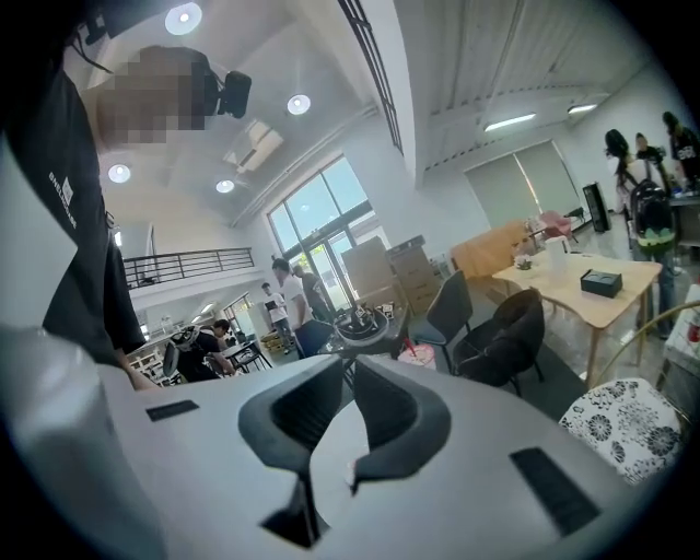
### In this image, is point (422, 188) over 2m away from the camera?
yes

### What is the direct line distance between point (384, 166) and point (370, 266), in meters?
2.674m

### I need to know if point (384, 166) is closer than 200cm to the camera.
no

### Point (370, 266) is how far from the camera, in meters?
2.897m

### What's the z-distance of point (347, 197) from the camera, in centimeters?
435.6cm

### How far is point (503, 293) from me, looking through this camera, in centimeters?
192.1cm

